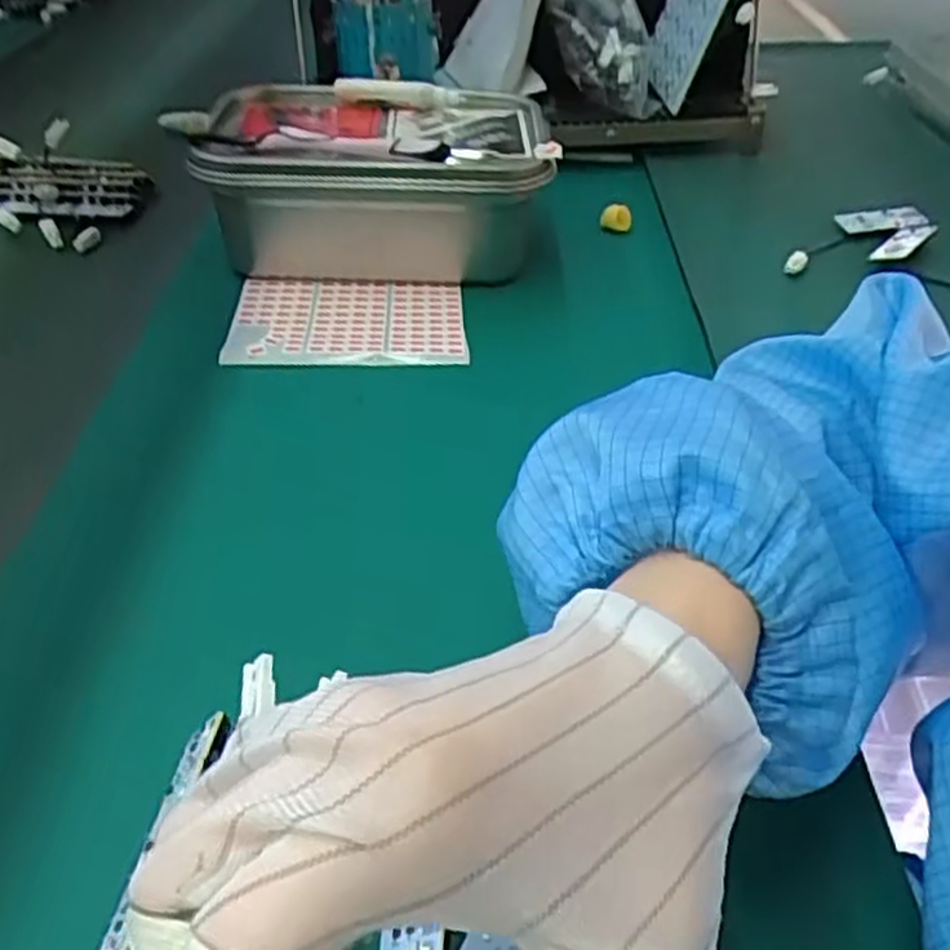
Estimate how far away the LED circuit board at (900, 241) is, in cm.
64.2
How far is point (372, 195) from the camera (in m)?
0.578
